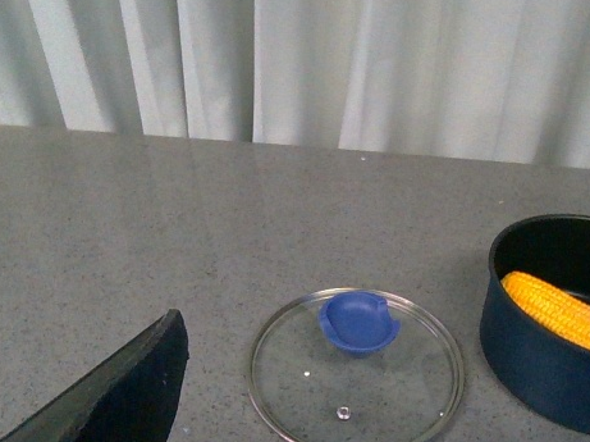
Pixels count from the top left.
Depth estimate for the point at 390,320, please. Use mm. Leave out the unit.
364
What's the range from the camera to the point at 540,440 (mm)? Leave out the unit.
336
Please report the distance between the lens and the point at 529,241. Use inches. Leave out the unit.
16.8
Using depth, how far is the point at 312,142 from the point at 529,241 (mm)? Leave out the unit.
407
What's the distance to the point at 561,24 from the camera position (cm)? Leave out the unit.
59.4
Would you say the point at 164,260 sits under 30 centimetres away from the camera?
No
